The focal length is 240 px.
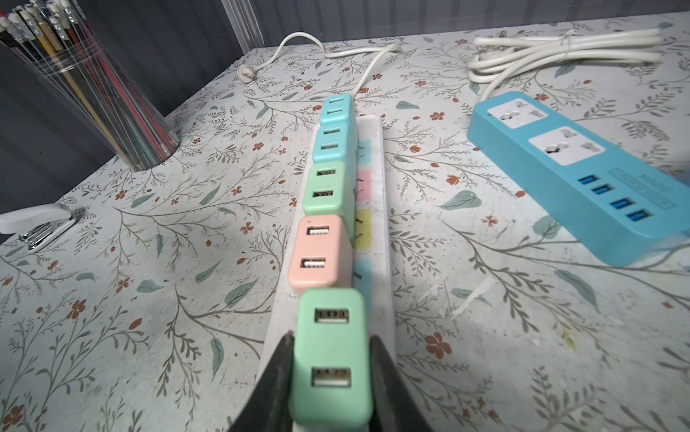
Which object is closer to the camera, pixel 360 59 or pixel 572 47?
pixel 572 47

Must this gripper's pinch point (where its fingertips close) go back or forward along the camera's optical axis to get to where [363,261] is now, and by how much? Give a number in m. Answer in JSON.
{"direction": "forward", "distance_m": 0.070}

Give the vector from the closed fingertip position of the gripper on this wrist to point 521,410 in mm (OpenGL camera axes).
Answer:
(100, -47, -32)

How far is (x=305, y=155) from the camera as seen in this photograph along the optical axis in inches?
11.93

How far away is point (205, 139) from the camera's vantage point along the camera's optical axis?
0.388 meters

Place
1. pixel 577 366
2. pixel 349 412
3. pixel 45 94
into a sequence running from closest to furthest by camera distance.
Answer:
pixel 349 412
pixel 577 366
pixel 45 94

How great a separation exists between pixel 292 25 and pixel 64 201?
22.16 inches

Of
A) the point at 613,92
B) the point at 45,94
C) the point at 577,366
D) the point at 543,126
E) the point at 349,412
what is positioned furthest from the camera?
the point at 45,94

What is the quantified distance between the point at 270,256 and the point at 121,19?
0.523 m

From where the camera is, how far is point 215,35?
22.94 inches

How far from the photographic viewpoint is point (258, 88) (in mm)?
466

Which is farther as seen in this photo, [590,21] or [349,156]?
[590,21]

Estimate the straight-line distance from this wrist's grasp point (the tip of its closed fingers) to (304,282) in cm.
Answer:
3.0

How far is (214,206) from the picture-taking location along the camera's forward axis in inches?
11.20

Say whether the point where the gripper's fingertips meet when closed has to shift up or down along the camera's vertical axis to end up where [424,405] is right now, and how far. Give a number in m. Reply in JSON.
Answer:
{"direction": "down", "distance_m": 0.052}

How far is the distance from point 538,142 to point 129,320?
0.372m

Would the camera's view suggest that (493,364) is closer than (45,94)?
Yes

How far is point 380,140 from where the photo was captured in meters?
0.239

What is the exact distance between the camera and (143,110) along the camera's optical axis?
0.346 meters

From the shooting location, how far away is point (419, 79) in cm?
34.9

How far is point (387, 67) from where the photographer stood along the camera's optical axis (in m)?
0.395

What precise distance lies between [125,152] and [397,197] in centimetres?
38.8

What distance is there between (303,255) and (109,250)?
0.289 meters

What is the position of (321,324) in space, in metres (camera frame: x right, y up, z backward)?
(-0.004, -0.037, -0.084)

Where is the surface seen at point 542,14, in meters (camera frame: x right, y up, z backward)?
(0.340, 0.296, -0.391)

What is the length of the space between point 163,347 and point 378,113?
1.059 ft

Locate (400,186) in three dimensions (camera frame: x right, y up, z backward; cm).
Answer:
(6.7, 2.2, -23.7)
